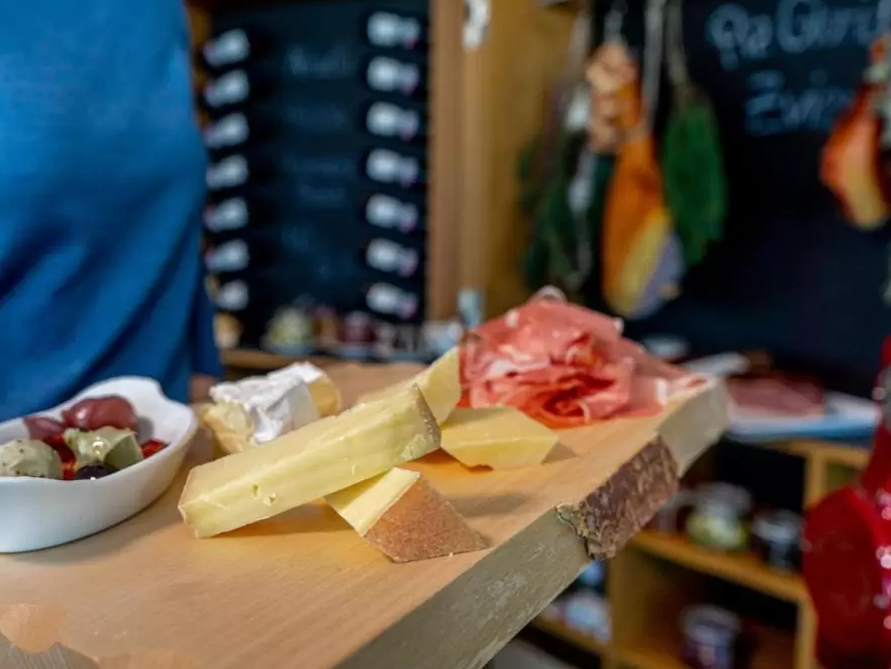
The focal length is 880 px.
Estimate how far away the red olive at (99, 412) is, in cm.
45.9
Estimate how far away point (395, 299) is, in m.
1.546
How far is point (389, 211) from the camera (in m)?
1.537
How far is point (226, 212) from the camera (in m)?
1.672
